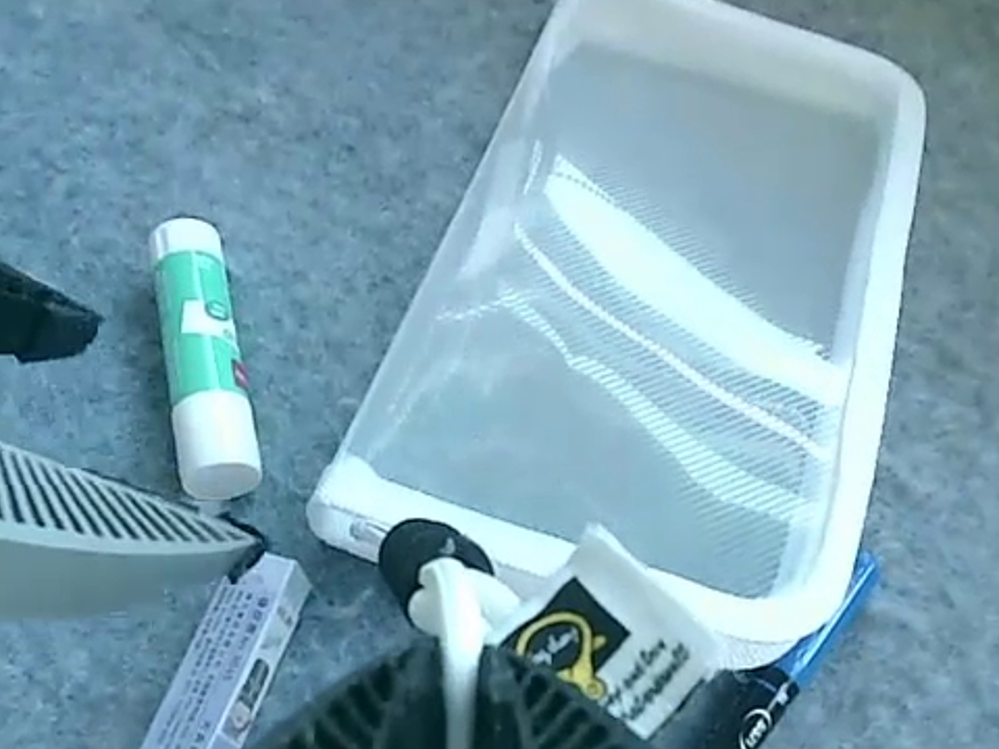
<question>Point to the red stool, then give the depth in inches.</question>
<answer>I don't see any red stool in this image.</answer>
<question>Point to the blue pen.</question>
<answer>(800, 660)</answer>
<question>Ignore everything else; how wide is the glue stick, in inches? Tell me briefly.</question>
<answer>Somewhere near 0.7 inches.</answer>
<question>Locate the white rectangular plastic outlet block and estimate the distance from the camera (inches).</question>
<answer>This image doesn't seem to have a white rectangular plastic outlet block in it.</answer>
